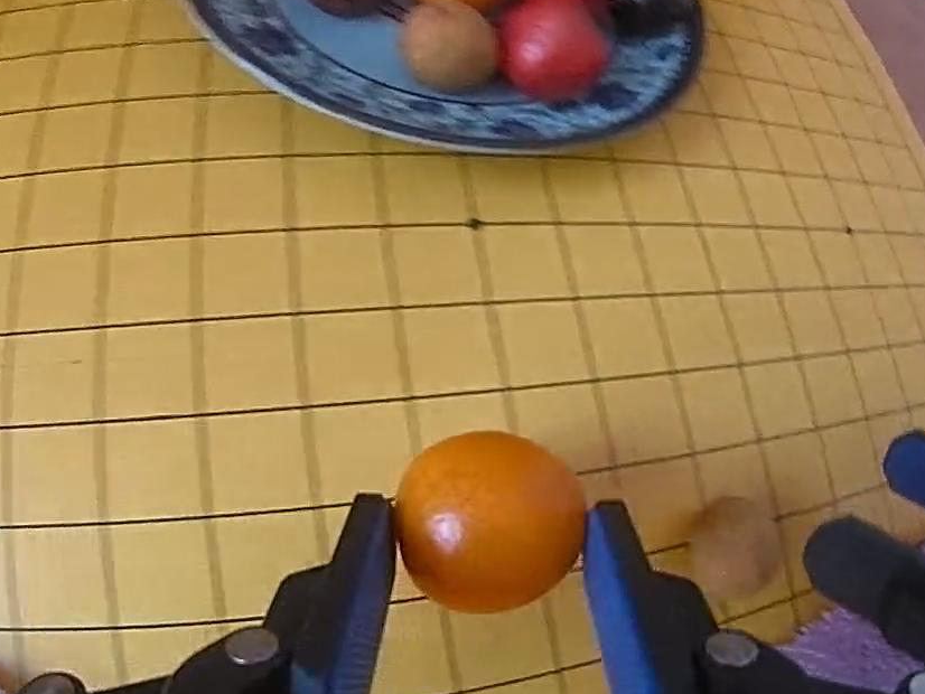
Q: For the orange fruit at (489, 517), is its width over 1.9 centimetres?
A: Yes
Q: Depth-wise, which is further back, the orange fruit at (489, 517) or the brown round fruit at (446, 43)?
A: The brown round fruit
